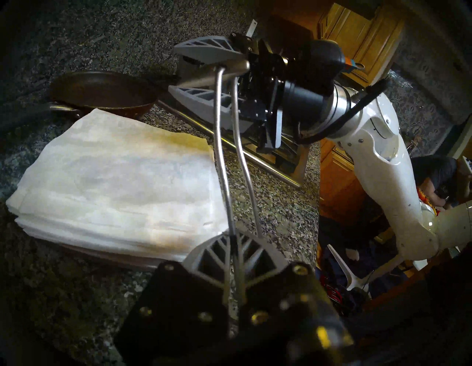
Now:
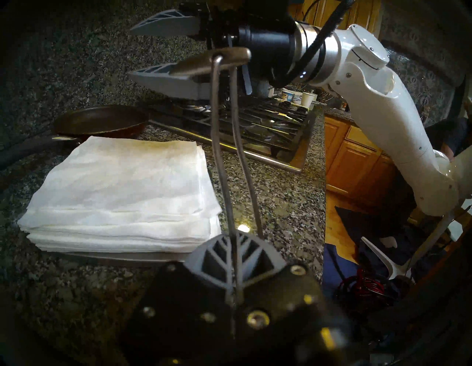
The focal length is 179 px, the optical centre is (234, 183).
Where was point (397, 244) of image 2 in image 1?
[360, 257]
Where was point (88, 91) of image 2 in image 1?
[93, 52]
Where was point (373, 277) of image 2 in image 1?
[333, 285]
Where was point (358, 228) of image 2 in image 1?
[327, 235]
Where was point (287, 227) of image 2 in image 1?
[288, 247]
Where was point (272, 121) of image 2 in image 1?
hidden
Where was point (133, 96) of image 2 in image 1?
[138, 65]
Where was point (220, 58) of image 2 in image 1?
moved
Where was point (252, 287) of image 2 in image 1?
on the gripper
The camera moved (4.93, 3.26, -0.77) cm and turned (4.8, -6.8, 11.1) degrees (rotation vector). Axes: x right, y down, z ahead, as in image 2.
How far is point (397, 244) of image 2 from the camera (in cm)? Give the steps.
Same point in image 1: (360, 257)
Lens distortion: too large to triangulate
Depth: about 135.1 cm
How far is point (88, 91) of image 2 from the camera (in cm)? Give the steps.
Same point in image 1: (93, 52)
Lens distortion: too large to triangulate
Depth: about 40.4 cm
